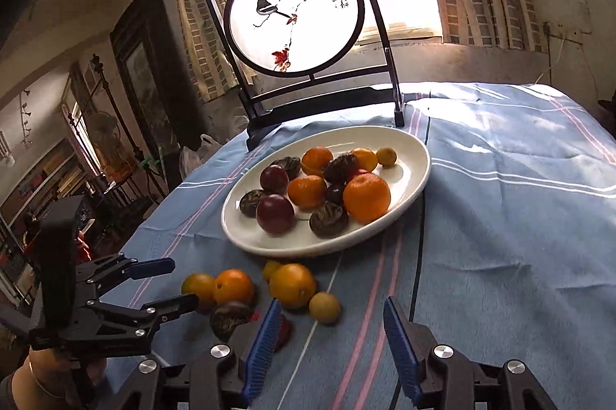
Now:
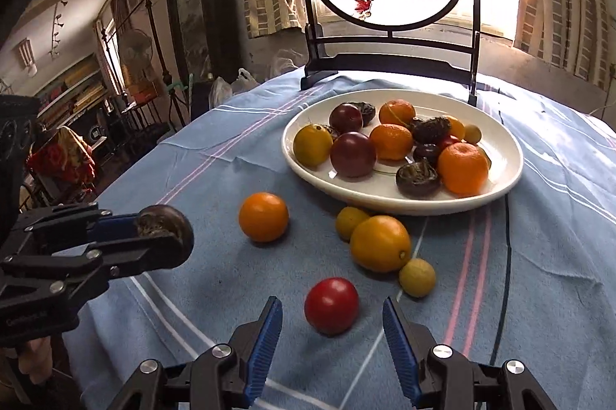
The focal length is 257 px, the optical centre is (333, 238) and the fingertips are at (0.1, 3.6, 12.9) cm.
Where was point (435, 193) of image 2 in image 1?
[348, 226]
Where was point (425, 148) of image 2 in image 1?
[333, 189]
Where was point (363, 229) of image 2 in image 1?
[273, 280]
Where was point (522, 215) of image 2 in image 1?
[439, 220]
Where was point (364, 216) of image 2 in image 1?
[277, 268]
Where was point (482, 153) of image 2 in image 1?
[378, 179]
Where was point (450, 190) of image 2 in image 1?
[358, 220]
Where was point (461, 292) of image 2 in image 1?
[370, 313]
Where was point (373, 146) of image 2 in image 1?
[290, 201]
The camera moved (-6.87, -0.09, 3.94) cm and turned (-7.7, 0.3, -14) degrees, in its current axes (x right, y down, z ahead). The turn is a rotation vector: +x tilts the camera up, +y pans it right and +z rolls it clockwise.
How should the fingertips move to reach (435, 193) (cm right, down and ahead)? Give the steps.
Same point in image 1: (348, 226)
Lens distortion: too large to triangulate
Depth by eye ≈ 20.4 cm
Right of the camera ≈ 8.7 cm
Down from the camera ≈ -3.8 cm
Offset = (right, down, depth) − fingertips = (8.7, -3.8, 20.4) − (0.1, 3.6, 12.9) = (8.6, -7.4, 7.5) cm
If I closed now, would that point be between the fingertips? no
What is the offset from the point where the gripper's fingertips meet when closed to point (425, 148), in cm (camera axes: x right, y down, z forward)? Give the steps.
Same point in image 1: (333, 189)
Lens distortion: too large to triangulate
Depth by eye ≈ 21.4 cm
Right of the camera ≈ 8.4 cm
Down from the camera ≈ -8.2 cm
Offset = (right, down, depth) − fingertips = (8.4, -8.2, 21.4) − (0.1, 3.6, 12.9) = (8.3, -11.8, 8.5) cm
If I closed now, would that point be between the fingertips? no
